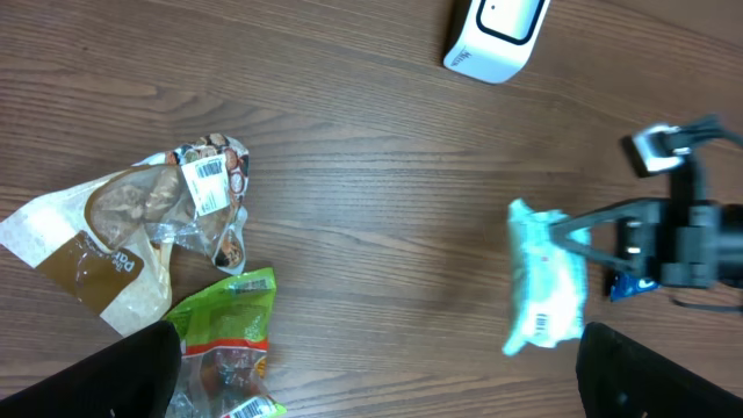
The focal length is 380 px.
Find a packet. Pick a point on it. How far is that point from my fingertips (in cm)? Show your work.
Where the fingertips would meet: pixel (369, 343), depth ≈ 9.5 cm
Packet: pixel (550, 274), depth ≈ 31.8 cm
Forward = object depth - fingertip depth = 31.8 - 9.5 = 22.3 cm
Right of the fingertips ≈ 15.2 cm
Down from the fingertips ≈ 2.1 cm
Total distance = √(forward² + right² + down²) = √(22.3² + 15.2² + 2.1²) = 27.1 cm
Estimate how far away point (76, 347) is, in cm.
36.7
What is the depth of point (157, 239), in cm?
34.0
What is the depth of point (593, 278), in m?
0.53
